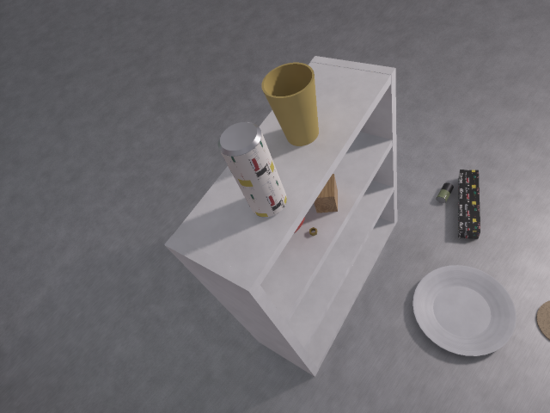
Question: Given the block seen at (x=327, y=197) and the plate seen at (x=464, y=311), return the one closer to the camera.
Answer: the block

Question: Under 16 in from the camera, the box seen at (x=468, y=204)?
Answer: no

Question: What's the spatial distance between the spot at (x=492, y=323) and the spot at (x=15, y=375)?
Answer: around 47.1 in

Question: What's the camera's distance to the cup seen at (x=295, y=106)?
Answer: around 20.6 in

